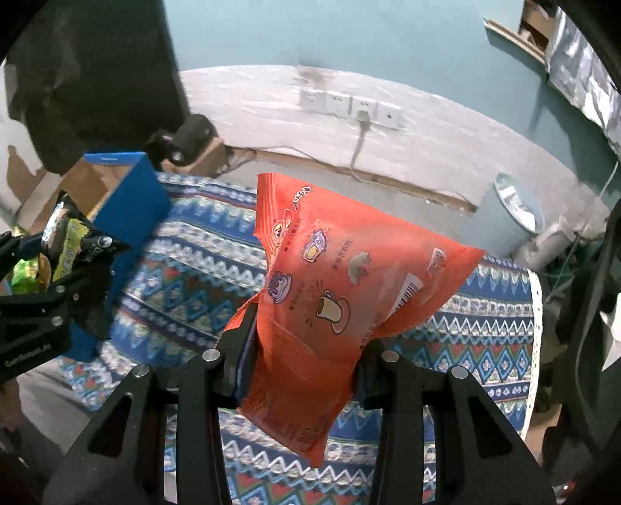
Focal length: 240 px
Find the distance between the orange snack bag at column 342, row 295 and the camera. Approx. 79 mm
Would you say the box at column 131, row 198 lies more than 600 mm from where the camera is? No
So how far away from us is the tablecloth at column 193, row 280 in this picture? Approx. 289 mm
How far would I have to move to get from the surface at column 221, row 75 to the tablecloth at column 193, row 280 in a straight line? Approx. 788 mm
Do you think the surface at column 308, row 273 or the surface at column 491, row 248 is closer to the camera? The surface at column 308, row 273
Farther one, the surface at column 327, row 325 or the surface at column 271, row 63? The surface at column 271, row 63
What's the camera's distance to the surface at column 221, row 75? Approx. 664 mm
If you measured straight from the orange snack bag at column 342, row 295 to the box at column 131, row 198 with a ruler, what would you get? Approx. 332 mm
